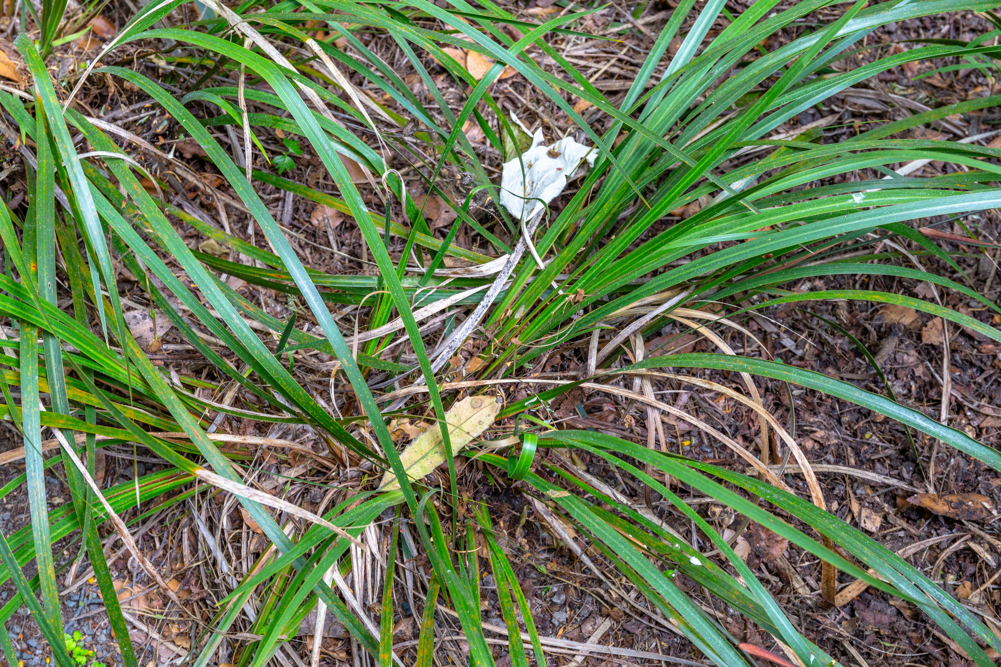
To grasp the dried brown leaf located at column 956, row 505, what opening width is needed in millimetres?
Answer: 21 millimeters
length the decaying leaf fragment located at column 434, row 444 please
Report lengths in millimetres.
Answer: 102 millimeters
Of the long strap-shaped leaf located at column 278, row 234 and the dried brown leaf located at column 956, row 505, which has the smaller depth?
Answer: the long strap-shaped leaf
I want to know how far the decaying leaf fragment located at column 434, row 444 is from the camera. Report lengths in millimetres.
Answer: 498 millimeters
